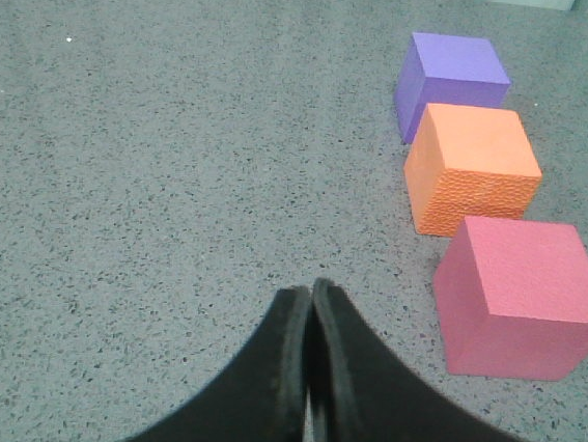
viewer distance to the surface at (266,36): 47.3cm
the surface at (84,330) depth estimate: 26.4cm
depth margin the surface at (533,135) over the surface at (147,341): 14.8cm
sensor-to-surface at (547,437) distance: 24.9cm
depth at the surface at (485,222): 25.9cm
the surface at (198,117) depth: 38.5cm
